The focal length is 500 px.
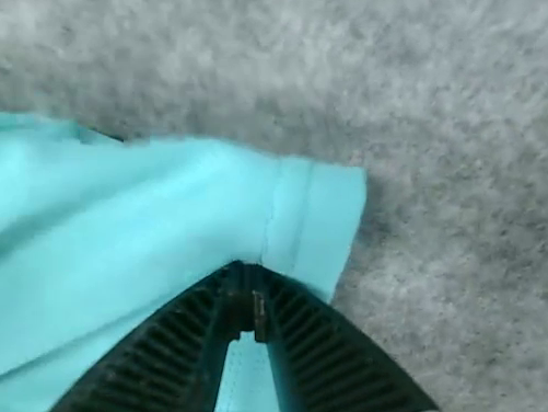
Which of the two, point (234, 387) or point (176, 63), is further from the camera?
point (234, 387)

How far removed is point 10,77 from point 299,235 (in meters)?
0.079

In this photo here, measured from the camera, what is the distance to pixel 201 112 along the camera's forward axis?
0.122m

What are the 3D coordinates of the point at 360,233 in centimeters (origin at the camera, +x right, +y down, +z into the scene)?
(2.4, 0.8, 13.5)

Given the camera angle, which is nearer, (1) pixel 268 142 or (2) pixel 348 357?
(2) pixel 348 357

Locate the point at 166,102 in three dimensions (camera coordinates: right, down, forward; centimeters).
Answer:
(-2.6, -2.5, 12.1)

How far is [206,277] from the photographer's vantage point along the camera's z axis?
0.123m

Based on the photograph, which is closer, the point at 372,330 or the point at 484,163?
the point at 484,163

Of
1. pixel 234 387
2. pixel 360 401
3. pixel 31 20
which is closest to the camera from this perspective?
pixel 360 401

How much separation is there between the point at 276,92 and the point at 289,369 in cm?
6.3

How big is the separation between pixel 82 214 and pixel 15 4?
5.0cm

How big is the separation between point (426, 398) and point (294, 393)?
0.023 m

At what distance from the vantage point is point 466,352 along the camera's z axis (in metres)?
0.151

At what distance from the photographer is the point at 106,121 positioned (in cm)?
12.4

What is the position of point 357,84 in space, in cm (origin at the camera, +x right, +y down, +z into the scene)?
(2.0, -2.8, 11.7)

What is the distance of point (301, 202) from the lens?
0.405 ft

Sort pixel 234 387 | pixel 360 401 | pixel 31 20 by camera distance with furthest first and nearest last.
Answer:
pixel 234 387
pixel 31 20
pixel 360 401

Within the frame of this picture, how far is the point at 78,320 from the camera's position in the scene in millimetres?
140

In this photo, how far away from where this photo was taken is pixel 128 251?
13.1 centimetres

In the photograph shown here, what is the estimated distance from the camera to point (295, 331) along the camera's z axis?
0.346 ft

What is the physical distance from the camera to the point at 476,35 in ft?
0.362

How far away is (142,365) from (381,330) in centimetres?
8.0

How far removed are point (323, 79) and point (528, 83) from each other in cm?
4.7
